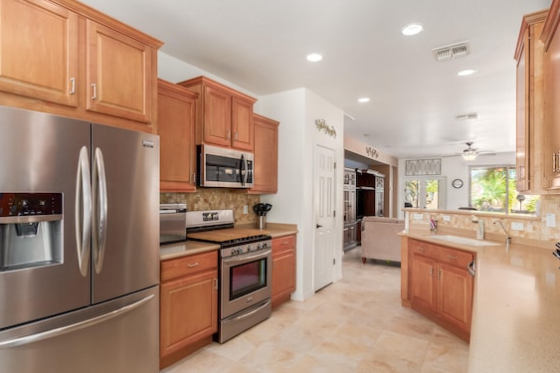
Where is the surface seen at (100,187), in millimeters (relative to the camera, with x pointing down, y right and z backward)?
(8, -1067, -1808)

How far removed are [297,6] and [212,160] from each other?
158cm

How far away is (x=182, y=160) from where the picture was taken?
2.83 m

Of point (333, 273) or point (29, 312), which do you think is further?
point (333, 273)

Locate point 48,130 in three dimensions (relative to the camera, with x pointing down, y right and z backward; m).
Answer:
(-0.29, -1.22, -1.61)

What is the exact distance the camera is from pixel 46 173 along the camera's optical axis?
5.21 feet

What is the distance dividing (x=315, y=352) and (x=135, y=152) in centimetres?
216

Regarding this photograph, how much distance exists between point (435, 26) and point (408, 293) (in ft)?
9.32

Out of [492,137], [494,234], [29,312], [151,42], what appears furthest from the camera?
[492,137]

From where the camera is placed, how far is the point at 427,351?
2.52m

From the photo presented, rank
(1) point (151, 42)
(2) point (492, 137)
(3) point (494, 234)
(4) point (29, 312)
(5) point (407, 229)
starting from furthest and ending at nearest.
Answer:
(2) point (492, 137) > (5) point (407, 229) > (3) point (494, 234) > (1) point (151, 42) > (4) point (29, 312)

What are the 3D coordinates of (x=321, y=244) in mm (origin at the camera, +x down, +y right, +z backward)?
(838, 607, -4243)

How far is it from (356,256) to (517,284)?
17.3 ft

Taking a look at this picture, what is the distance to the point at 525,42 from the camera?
178 centimetres

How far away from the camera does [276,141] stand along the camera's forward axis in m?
4.03

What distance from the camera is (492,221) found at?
3054 mm

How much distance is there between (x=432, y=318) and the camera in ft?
10.3

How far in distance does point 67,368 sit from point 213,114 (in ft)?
7.53

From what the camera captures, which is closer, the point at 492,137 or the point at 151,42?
the point at 151,42

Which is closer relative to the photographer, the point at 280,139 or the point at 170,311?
the point at 170,311

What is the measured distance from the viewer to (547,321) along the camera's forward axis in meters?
1.03

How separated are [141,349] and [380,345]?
6.52 feet

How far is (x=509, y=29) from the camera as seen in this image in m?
2.41
